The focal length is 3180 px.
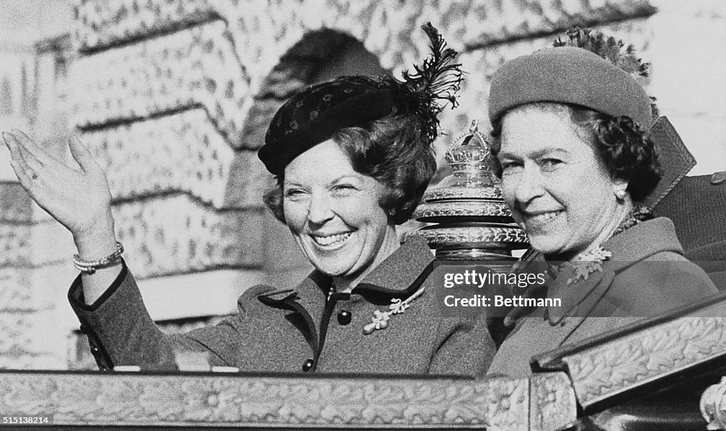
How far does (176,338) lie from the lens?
539 centimetres

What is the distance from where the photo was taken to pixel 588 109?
4.64 metres

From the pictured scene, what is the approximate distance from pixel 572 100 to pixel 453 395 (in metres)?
0.85

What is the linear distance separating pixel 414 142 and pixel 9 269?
10.1 metres

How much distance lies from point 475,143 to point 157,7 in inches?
274

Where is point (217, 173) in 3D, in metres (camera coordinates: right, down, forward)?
(-0.58, -0.17, 12.60)

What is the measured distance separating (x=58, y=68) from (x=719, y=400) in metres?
12.1

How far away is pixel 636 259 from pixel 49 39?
11212 mm

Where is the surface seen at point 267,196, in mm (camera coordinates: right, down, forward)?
(-166, -33, 5555)

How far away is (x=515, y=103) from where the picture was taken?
4707 millimetres

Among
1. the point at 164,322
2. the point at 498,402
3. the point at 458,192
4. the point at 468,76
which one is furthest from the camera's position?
the point at 164,322

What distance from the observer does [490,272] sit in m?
5.60

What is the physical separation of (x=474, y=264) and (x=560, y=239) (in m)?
1.13

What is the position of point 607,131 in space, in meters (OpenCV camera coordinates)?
(0.35, -0.12, 4.61)

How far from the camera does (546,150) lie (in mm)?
4617

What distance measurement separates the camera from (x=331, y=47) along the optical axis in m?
11.9

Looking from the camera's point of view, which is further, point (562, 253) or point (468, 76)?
point (468, 76)

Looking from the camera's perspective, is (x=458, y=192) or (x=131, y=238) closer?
(x=458, y=192)

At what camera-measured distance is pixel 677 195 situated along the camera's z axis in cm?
536

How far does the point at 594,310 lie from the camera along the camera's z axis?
454cm

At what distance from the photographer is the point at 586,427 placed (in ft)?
12.0

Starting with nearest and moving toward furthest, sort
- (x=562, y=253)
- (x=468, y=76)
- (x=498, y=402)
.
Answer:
(x=498, y=402)
(x=562, y=253)
(x=468, y=76)

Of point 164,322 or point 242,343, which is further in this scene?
point 164,322
